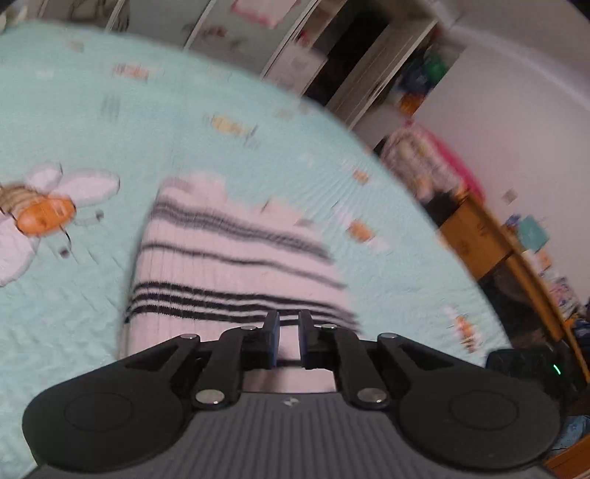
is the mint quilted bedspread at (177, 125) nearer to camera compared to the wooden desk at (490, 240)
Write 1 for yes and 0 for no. 1
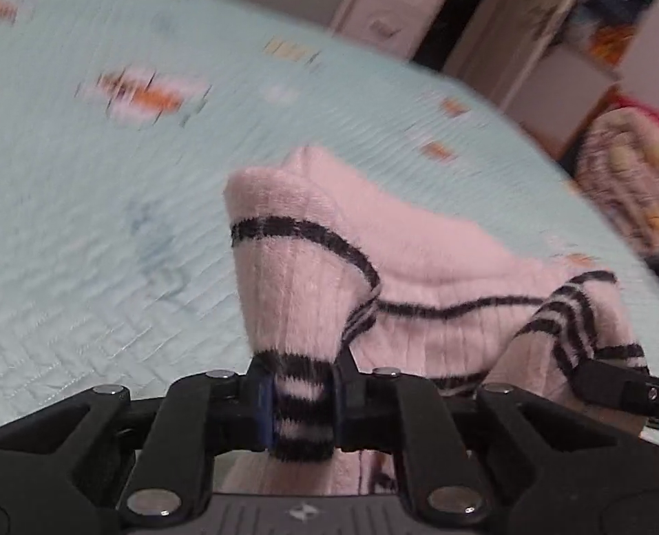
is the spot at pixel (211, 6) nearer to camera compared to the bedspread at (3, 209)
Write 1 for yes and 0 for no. 0
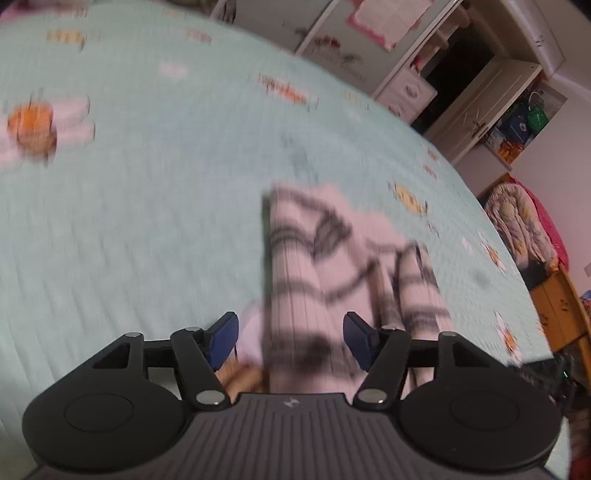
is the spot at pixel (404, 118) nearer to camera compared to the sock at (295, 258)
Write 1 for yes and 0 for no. 0
